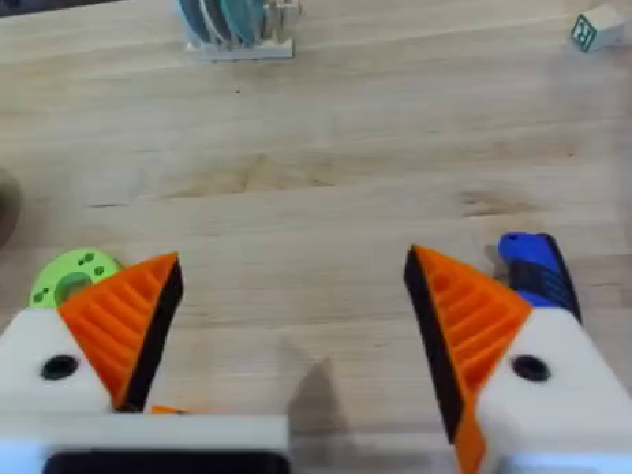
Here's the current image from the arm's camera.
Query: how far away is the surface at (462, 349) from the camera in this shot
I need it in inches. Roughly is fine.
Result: 5
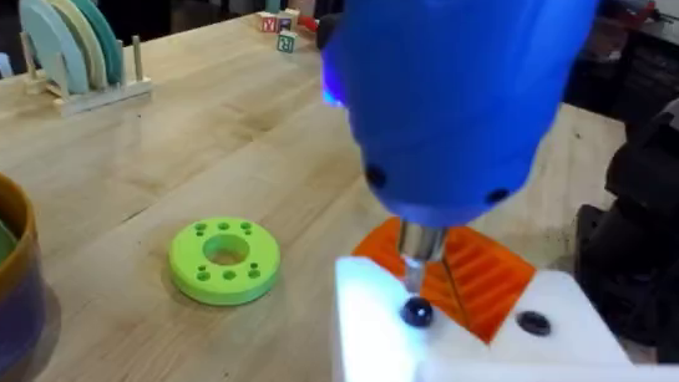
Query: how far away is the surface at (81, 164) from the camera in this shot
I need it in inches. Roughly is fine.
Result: 18
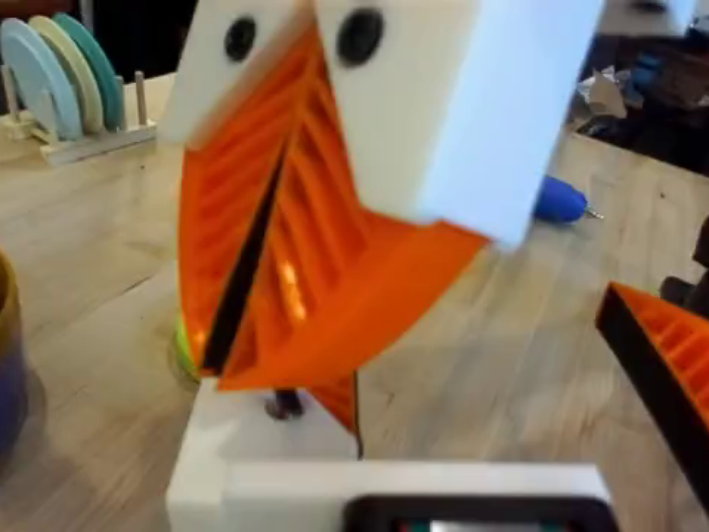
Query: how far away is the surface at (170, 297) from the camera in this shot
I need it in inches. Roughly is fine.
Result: 16
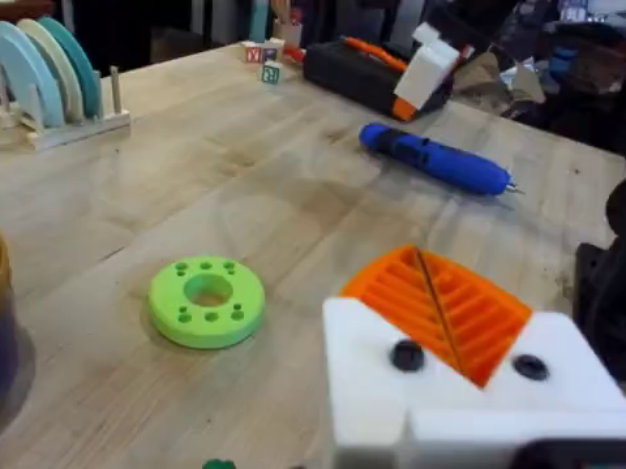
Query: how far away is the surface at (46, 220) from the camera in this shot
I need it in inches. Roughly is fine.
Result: 17
